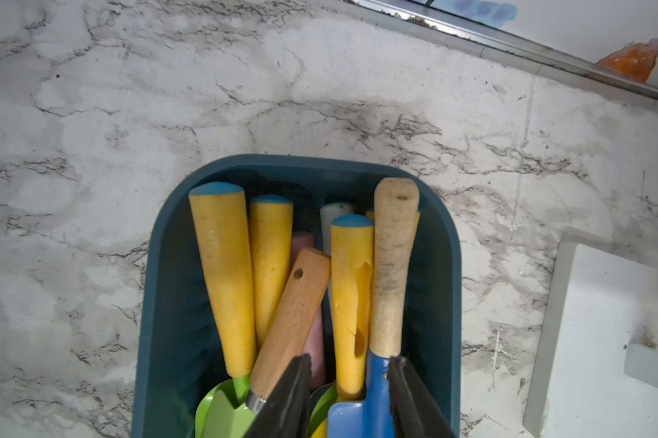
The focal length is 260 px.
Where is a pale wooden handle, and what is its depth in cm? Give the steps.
Pixel: (303, 292)
Edges: (274, 318), (309, 332)
Span in the image = sqrt((309 - 274)^2 + (332 - 318)^2) = 38 px
Real span: about 2.1 cm
Depth = focal length * real span / span in the image = 260 * 2.1 / 38 = 14.4 cm
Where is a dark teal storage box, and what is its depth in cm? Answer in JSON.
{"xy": [179, 348], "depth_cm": 14.6}
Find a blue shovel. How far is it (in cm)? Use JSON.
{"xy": [359, 422], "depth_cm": 14.7}
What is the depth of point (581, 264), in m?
0.21
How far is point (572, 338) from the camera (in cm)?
20.5
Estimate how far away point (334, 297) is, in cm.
14.7
